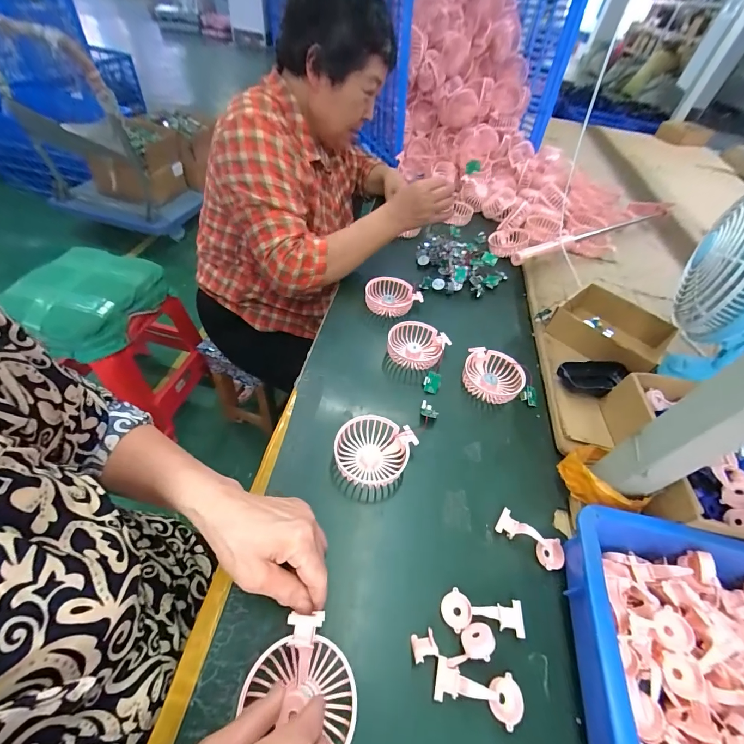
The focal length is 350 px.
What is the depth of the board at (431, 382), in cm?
52.5
